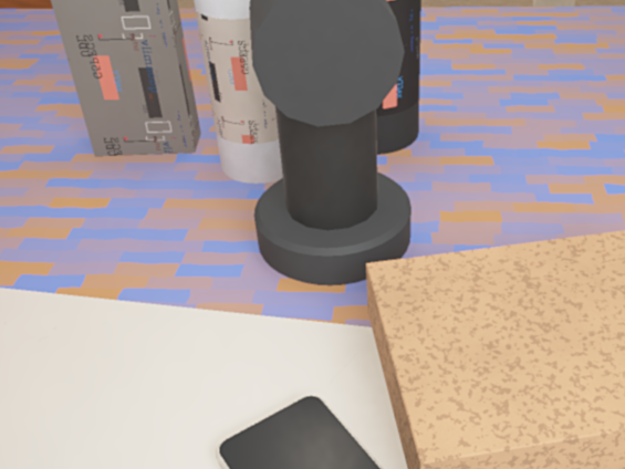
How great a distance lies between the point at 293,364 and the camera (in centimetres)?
48.7

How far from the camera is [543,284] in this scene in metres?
0.46

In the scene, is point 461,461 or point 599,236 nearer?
point 461,461

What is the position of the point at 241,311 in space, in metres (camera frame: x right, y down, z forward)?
(-0.050, 0.054, 0.534)

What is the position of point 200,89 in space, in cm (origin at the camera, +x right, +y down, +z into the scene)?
(-12.2, -16.0, 83.2)

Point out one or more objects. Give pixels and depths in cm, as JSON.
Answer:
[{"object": "box", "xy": [126, 54], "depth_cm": 66.1}]

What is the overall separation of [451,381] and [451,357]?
0.02m

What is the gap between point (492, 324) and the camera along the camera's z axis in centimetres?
43.9

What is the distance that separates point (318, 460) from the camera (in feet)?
1.36

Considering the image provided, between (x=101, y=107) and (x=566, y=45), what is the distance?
536 mm

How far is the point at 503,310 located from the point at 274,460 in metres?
0.16

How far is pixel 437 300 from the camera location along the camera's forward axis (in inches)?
18.09

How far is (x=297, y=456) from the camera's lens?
420 mm

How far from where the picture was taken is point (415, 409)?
0.39 meters

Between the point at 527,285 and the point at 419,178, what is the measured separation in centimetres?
21.4

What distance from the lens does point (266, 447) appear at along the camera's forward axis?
0.43m
